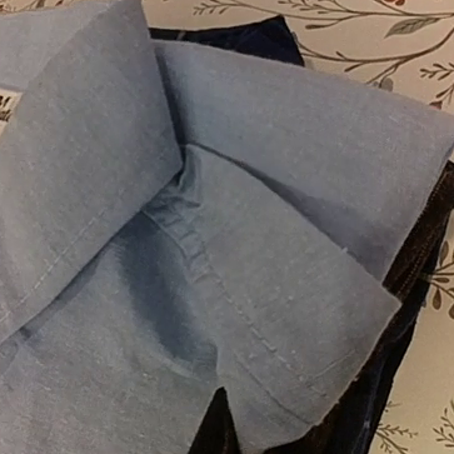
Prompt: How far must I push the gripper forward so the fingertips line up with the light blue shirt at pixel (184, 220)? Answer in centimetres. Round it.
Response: approximately 2cm

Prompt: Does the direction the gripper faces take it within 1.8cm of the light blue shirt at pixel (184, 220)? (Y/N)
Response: N

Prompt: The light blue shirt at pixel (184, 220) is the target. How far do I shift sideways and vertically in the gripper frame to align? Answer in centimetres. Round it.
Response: 1cm to the left, 4cm up

